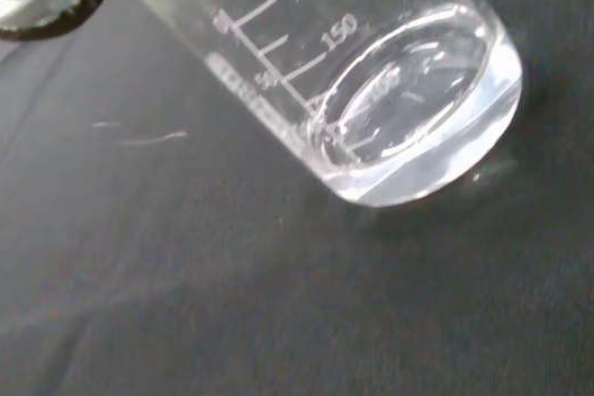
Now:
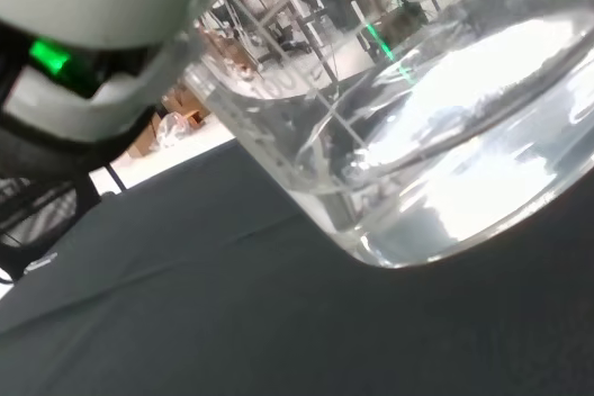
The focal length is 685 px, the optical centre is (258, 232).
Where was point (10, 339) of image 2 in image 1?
[4, 70]
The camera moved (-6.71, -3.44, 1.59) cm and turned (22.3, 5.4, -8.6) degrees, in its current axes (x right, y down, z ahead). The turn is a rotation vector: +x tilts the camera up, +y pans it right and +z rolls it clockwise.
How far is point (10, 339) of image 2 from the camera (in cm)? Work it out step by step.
Same point in image 1: (4, 70)
Lens distortion: small
Corrected for the turn = (4, 70) rotated by (-22.3, -5.4, 8.6) degrees = (-57, 297)
Disparity in x = -57 - 10 = -67 px
Pixels from centre = -57 - 258 = -315 px
Depth = (focal length · move right - pixels from centre · move ahead) / disparity = (685 · (-6.71) - (-315) · 1.59) / (-67) = (-4596.35 - (-500.85)) / (-67) = -4095.5 / (-67) = 61.1 cm
